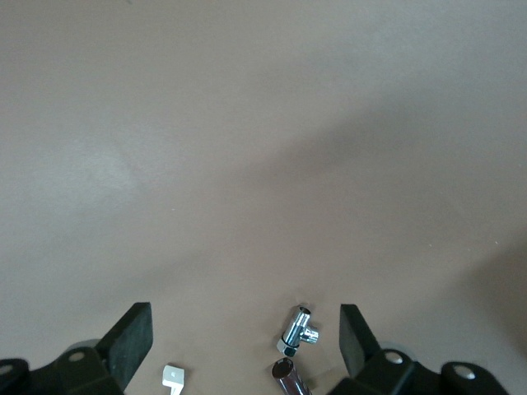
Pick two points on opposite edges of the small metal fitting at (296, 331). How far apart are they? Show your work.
Physical span: about 4.0 cm
Edges: (287, 326), (315, 342)
Span in pixels = sqrt((315 - 287)^2 + (342 - 326)^2) = 32 px
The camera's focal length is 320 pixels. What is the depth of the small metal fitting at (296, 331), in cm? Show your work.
Distance from the camera = focal length * physical span / span in pixels = 320 * 4.0 / 32 = 40.0 cm
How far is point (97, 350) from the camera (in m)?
0.114
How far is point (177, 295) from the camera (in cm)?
37.5
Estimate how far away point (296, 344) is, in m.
0.384
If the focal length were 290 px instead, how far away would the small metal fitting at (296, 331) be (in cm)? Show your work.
Distance from the camera = focal length * physical span / span in pixels = 290 * 4.0 / 32 = 36.2 cm
